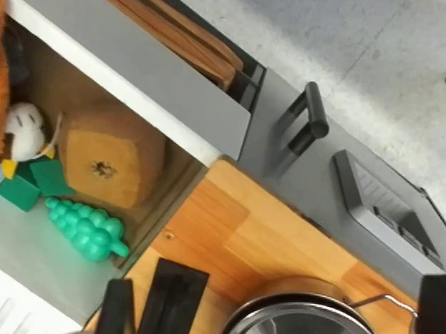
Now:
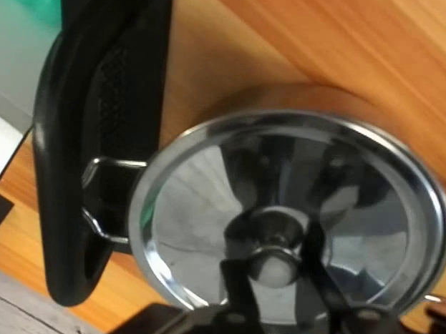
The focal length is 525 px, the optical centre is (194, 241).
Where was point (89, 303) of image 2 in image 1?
out of view
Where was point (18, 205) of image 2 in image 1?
out of view
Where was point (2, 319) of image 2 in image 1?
out of view
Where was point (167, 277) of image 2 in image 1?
out of view
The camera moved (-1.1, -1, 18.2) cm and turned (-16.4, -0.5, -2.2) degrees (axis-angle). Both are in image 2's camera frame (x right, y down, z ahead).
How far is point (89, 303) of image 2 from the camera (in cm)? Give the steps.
Match in image 1: out of view, so can't triangulate
Estimated depth: about 26.3 cm
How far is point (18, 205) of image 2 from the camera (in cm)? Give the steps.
Match in image 1: out of view, so can't triangulate
Estimated depth: about 22.9 cm
